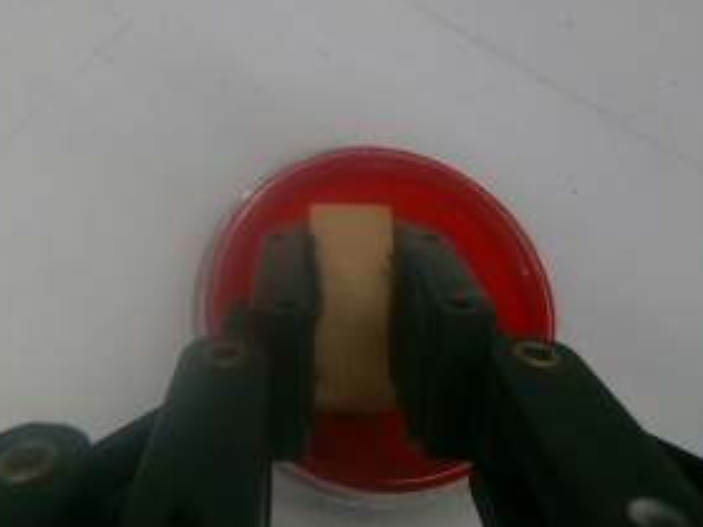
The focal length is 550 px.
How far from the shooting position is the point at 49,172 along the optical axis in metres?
0.132

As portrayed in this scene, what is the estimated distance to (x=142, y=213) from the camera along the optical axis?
0.133 metres

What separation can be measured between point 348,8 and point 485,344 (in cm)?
12.7

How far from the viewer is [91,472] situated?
0.058 metres

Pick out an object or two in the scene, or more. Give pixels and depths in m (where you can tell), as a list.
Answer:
- tan block [351, 306]: 0.093 m
- round red dish [490, 283]

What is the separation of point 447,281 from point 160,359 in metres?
0.073

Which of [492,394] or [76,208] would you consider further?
[76,208]

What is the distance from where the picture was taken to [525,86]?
0.543 ft

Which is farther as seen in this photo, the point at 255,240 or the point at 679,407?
the point at 679,407

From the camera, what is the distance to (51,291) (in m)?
0.122

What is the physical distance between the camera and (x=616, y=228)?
154mm

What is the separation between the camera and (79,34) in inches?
5.78

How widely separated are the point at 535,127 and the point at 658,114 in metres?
0.040

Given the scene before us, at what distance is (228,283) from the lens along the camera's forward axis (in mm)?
112

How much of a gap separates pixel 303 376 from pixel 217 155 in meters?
0.084

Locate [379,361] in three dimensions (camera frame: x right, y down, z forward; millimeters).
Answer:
(4, 16, 91)

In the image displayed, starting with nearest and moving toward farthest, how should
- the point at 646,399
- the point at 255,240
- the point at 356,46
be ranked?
the point at 255,240 → the point at 646,399 → the point at 356,46

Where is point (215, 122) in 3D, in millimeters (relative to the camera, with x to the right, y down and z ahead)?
(-37, -38, 144)
